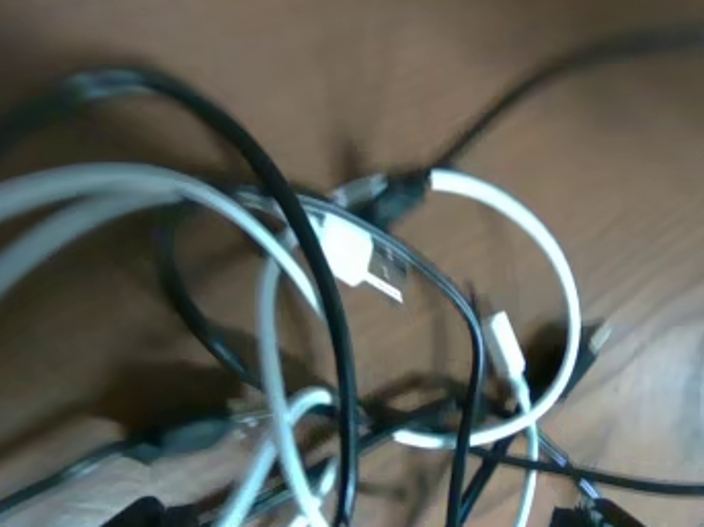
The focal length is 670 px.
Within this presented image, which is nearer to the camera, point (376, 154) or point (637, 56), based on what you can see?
point (376, 154)

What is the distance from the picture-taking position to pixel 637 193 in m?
0.25

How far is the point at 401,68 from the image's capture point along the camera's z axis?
0.19 m

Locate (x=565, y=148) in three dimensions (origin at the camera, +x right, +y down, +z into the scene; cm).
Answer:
(7.3, -3.9, 22.8)

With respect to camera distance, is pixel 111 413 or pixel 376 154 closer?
pixel 111 413

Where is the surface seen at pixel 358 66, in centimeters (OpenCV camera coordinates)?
(0.2, -5.3, 18.3)

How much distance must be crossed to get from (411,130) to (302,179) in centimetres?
4.0

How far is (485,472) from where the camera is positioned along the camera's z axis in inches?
7.53

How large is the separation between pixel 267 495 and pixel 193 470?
0.064 ft

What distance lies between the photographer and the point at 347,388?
0.498 feet

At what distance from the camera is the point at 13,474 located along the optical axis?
12.8cm

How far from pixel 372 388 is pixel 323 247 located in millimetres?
41

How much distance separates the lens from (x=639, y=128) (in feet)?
0.83

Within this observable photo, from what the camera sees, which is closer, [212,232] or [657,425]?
[212,232]

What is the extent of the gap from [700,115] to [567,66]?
0.09 meters

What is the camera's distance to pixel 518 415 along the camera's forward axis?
192 millimetres

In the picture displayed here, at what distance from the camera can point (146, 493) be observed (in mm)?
141

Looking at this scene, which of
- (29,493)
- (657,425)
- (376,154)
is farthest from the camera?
(657,425)

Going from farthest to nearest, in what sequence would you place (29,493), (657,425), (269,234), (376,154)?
1. (657,425)
2. (376,154)
3. (269,234)
4. (29,493)

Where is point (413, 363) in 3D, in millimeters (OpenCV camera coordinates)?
(17, 28, 184)

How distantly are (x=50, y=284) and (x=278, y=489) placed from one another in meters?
0.07

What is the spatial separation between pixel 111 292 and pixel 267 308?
0.03 m

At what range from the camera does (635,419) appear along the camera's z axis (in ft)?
0.78
